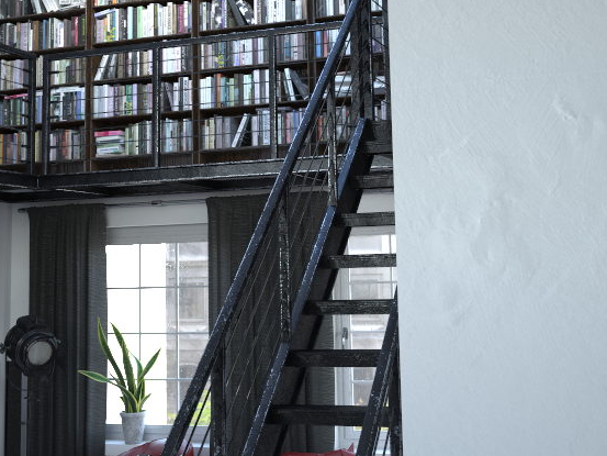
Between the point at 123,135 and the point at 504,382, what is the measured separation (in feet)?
19.0

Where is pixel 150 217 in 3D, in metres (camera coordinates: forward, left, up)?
(7.42, 1.15, 0.09)

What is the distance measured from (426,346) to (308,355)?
1.70 m

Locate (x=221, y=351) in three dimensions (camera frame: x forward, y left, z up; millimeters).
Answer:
(3067, 253, -377)

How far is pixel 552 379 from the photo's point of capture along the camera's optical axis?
1.81 meters

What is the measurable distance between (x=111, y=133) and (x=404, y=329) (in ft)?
18.5

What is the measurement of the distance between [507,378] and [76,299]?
605 cm

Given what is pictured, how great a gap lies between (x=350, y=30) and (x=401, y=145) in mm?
2871

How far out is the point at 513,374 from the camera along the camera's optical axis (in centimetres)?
184

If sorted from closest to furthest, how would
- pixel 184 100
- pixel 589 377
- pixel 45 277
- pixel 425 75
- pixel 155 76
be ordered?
pixel 589 377 < pixel 425 75 < pixel 155 76 < pixel 184 100 < pixel 45 277

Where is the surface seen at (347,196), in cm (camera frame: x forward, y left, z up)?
(428, -19, 14)

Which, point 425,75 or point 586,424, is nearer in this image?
point 586,424

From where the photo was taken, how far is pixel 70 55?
6.62 m

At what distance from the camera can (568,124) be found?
181 cm

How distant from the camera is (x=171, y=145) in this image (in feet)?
23.2

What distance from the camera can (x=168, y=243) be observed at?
750 cm

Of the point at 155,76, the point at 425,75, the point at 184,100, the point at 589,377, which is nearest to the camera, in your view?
the point at 589,377

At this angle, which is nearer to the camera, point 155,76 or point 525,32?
point 525,32

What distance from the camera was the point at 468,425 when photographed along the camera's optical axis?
6.12ft

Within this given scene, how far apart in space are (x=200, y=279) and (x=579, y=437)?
18.9 feet

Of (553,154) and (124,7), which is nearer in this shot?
(553,154)

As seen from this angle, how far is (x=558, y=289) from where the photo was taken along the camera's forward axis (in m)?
1.81

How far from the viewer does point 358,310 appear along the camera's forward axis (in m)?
3.70
